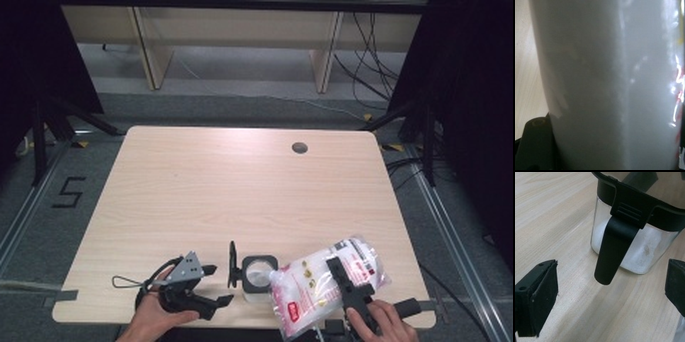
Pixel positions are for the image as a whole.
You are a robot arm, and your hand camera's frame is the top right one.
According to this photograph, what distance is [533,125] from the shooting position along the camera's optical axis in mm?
73

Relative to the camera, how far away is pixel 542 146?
60 mm

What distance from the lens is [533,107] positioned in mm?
328

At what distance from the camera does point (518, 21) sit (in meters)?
0.201

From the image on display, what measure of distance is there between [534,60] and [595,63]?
0.836 feet

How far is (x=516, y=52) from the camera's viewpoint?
0.702 feet

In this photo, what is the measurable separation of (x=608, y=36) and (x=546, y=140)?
0.049 metres

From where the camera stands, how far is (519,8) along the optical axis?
195 millimetres

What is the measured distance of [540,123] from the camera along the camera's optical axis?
75 millimetres

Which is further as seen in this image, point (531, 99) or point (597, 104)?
point (531, 99)

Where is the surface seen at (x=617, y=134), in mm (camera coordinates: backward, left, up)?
(-56, -6, -18)

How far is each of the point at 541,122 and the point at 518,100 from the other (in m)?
0.214

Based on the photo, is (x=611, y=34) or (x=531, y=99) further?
(x=531, y=99)

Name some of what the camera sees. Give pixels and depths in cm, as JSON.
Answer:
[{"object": "bag", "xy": [615, 85], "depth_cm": 5.2}]

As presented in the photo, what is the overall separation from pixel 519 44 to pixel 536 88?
4.66 inches

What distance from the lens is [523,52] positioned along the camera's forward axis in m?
0.232

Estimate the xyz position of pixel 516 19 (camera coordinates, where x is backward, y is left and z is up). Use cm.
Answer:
(-19.6, 10.7, 8.5)
